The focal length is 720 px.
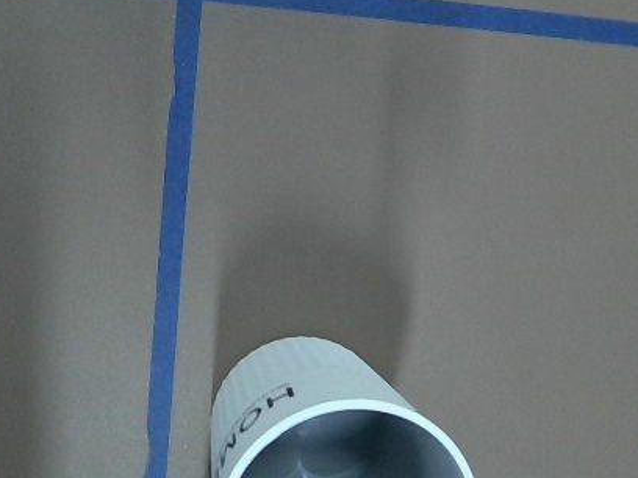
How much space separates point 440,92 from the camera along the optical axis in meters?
0.31

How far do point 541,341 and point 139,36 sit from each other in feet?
0.71

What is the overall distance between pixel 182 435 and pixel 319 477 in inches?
2.43

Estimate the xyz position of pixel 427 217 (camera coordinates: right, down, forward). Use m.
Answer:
(0.046, -0.009, 0.317)

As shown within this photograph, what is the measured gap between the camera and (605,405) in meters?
0.34

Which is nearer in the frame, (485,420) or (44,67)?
(44,67)

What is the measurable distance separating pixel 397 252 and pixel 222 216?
77 millimetres

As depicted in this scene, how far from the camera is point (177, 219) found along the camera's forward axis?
297 mm

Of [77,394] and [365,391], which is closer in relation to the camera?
[365,391]

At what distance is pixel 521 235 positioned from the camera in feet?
1.07

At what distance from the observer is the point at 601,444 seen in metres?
0.34

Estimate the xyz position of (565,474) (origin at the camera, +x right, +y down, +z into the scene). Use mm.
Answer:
(113, 108, 341)

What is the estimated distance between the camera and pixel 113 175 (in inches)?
11.42

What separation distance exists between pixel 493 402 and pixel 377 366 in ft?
0.18

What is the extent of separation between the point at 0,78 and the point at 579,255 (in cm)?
25.6

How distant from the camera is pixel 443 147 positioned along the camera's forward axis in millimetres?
315

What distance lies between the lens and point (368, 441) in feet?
1.01

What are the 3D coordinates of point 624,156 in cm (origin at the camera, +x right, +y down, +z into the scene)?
(13.3, -3.6, 33.1)

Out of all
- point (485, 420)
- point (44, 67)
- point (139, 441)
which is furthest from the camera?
point (485, 420)

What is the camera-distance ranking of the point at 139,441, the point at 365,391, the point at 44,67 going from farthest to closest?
the point at 139,441 → the point at 44,67 → the point at 365,391

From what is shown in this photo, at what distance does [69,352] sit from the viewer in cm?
29.3

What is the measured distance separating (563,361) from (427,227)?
89 millimetres

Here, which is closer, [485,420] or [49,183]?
[49,183]
